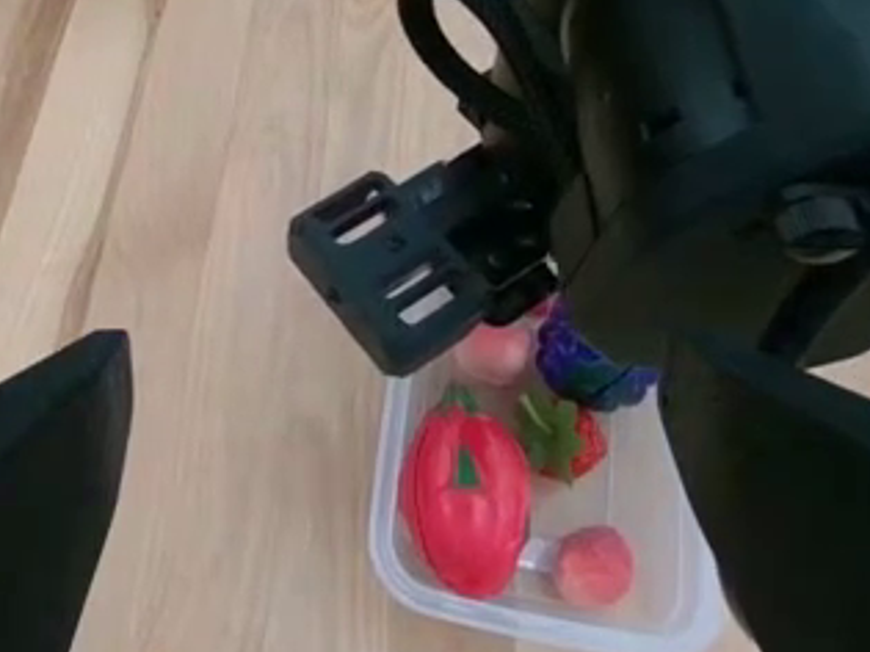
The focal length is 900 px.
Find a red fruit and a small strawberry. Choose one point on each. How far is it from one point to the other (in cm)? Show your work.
Red fruit: at (465, 471), depth: about 31.5 cm
Small strawberry: at (559, 426), depth: about 34.1 cm
Gap in the image plane: about 4.2 cm
Depth gap = 34.1 - 31.5 = 2.6 cm
Total distance = sqrt(gap in the image plane^2 + depth gap^2) = sqrt(4.2^2 + 2.6^2) = 4.9 cm
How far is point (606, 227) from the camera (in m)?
0.146
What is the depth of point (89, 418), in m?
0.089
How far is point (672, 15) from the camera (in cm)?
14.9
